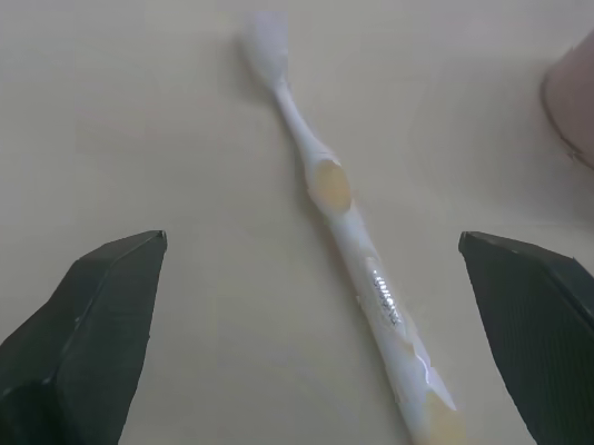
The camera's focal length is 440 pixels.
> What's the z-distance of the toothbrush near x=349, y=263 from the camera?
Approx. 16.0 centimetres
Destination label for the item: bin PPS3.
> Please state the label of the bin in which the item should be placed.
Bin PPS3.
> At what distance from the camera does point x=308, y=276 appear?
Approx. 15.6 centimetres
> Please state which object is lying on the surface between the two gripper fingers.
A toothbrush is lying on the surface between the two gripper fingers.
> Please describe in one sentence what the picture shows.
The picture shows a white toothbrush with yellowish patches on a pale surface, with two dark gripper fingers at the sides and part of a pinkish, rounded object at the right edge.
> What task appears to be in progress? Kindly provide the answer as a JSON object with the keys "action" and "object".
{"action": "pick up", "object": "toothbrush"}
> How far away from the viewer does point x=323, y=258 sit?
Approx. 16.0 centimetres
